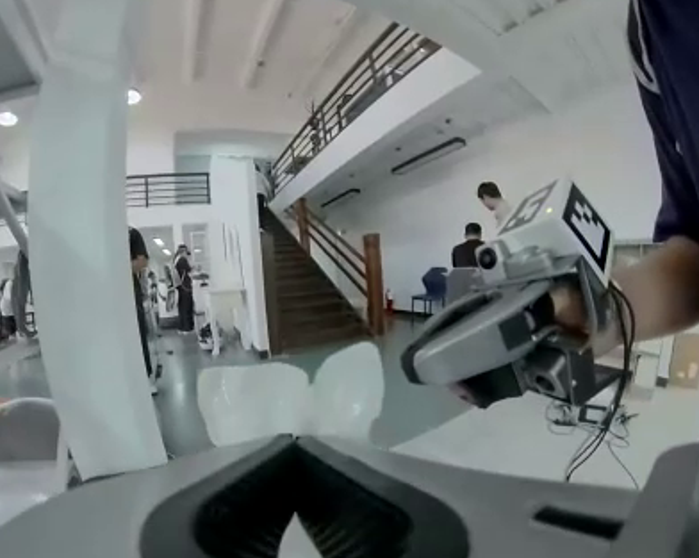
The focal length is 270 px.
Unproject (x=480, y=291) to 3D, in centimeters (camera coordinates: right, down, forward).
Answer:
(11.6, 0.9, 23.4)

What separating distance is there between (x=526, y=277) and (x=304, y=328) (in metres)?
3.170

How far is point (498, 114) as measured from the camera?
2974 mm

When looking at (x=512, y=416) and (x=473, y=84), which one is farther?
(x=473, y=84)

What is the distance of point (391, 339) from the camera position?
3.280 meters

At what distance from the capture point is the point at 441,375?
16.5 centimetres

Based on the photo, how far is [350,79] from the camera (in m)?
3.600

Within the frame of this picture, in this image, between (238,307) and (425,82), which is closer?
(425,82)

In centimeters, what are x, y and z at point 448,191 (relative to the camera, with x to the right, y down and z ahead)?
(139.9, -122.4, 374.2)

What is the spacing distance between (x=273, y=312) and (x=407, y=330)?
1905mm

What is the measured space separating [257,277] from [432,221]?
269.1 cm

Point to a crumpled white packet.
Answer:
(287, 393)

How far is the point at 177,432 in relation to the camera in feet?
4.267

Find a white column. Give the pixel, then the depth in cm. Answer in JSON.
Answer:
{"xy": [91, 214], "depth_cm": 44.2}

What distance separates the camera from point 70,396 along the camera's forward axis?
0.392 m

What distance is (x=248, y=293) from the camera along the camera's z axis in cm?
280.6

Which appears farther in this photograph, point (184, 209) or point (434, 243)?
point (184, 209)

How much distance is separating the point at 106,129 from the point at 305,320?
3.057 metres

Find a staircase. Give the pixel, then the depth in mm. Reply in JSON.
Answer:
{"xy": [305, 293], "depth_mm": 3776}

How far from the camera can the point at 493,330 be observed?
0.154 metres
